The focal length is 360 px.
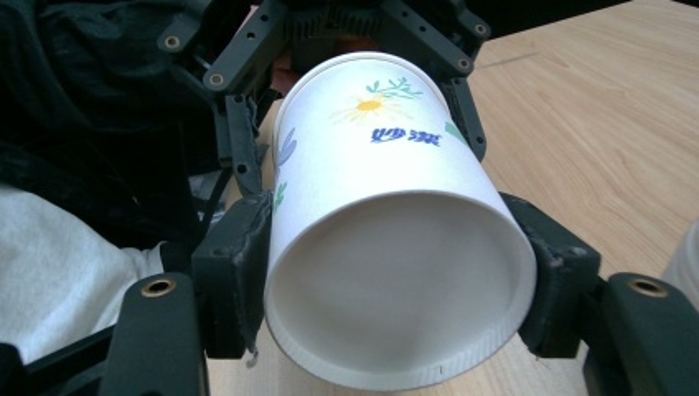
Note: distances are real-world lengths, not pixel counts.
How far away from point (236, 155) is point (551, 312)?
0.107 metres

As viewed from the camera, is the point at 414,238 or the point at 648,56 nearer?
the point at 414,238

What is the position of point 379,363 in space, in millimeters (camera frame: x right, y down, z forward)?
(7, 36, 77)

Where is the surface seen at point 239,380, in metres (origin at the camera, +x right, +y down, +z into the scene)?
(-0.069, 0.115, 0.225)

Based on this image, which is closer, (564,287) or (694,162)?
(564,287)

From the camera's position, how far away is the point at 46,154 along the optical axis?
30.3 cm

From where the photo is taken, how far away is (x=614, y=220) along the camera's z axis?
250 mm

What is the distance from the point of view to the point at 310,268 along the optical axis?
68mm

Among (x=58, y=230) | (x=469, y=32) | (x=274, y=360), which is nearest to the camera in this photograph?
(x=469, y=32)

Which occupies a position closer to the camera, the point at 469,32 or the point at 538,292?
the point at 538,292

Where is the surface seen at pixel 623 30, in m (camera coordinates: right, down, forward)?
(0.346, -0.210, 0.447)

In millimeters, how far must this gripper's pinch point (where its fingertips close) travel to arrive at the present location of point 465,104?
70

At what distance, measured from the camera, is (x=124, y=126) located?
305mm

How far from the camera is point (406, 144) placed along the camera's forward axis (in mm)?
69

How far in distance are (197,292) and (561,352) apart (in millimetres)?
72

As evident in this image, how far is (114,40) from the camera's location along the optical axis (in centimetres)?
26.1

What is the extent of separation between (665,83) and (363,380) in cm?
44.0

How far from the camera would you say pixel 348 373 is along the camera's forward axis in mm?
77

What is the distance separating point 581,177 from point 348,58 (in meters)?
0.263

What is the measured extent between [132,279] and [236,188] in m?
0.128

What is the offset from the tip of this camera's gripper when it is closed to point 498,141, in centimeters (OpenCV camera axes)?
(13.5, -6.1, 23.0)

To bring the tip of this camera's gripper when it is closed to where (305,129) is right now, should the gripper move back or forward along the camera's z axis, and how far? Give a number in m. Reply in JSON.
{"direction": "back", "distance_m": 0.026}

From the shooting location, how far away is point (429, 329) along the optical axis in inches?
2.96

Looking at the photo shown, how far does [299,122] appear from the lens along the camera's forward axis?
0.298ft

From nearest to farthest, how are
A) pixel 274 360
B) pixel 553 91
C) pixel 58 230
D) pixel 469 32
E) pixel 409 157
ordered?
pixel 409 157, pixel 469 32, pixel 274 360, pixel 58 230, pixel 553 91

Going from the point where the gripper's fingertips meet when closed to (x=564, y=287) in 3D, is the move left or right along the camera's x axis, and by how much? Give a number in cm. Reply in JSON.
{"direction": "right", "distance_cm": 3.1}
